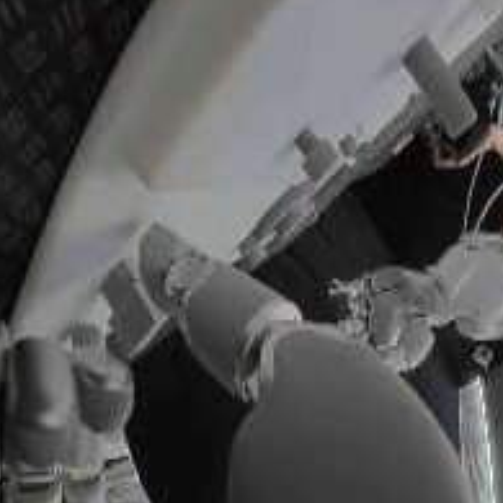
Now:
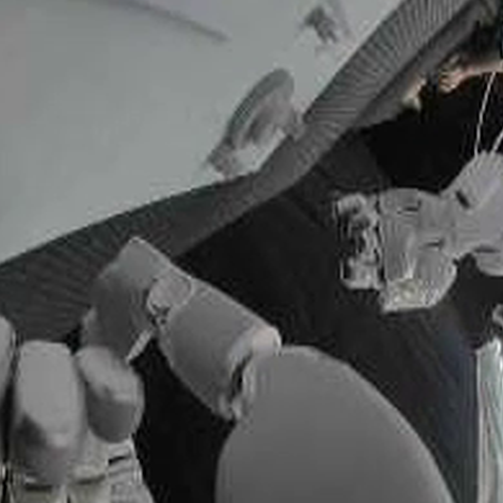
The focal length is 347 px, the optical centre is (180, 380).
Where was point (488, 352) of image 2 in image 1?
[470, 392]
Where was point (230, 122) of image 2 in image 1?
[263, 222]
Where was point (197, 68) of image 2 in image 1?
[256, 199]
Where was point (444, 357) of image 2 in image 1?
[428, 400]
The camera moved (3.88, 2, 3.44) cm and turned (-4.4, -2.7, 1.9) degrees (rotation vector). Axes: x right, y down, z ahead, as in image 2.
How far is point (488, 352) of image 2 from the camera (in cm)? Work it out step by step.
In image 1: (470, 392)
Lens distortion: too large to triangulate
Estimated depth: about 196.0 cm
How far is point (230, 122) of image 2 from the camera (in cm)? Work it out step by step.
In image 1: (263, 222)
Lens distortion: too large to triangulate
Estimated depth: about 20.9 cm
